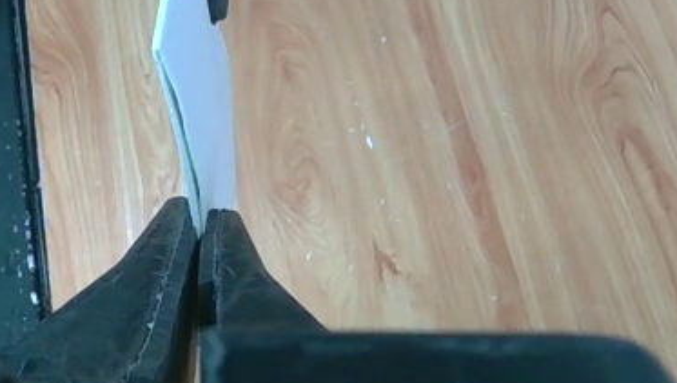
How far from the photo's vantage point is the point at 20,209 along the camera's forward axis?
48.2cm

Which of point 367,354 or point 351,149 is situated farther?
point 351,149

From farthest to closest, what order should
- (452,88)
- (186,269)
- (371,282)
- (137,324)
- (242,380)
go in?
(452,88) → (371,282) → (186,269) → (137,324) → (242,380)

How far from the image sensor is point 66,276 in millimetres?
470

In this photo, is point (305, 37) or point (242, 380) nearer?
point (242, 380)

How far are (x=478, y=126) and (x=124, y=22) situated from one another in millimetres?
244

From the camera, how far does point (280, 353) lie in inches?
1.37

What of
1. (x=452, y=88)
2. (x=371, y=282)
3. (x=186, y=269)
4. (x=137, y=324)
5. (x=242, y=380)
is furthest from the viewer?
(x=452, y=88)

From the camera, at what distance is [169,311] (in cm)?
9.5

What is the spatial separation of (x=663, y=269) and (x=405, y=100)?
17.1cm

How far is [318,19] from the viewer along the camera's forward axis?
0.510 metres

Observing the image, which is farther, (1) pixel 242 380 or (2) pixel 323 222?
(2) pixel 323 222

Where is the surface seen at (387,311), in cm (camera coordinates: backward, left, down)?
(-45.9, -2.6, 6.7)

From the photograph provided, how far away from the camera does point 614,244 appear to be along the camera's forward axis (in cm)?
46.5

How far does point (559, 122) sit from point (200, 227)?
0.390 meters

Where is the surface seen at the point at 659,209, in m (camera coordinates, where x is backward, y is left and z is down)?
(-0.469, -0.179, 0.009)

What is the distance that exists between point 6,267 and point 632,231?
37.3 cm

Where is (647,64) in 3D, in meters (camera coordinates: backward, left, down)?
(-0.492, -0.184, -0.078)

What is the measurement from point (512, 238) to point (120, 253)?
0.234m

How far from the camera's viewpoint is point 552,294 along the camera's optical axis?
458 mm

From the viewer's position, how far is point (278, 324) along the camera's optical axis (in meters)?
0.089

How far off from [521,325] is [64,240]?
276mm

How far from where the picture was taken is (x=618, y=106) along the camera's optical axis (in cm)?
48.6
